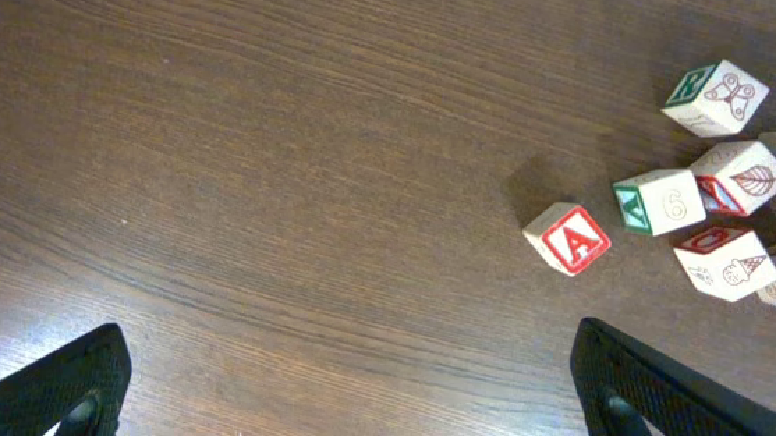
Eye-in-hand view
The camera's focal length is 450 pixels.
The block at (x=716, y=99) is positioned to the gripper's right.
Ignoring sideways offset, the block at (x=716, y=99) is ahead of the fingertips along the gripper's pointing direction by 17.2 centimetres.
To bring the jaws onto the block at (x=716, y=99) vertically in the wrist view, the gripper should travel 0.7 centimetres up.
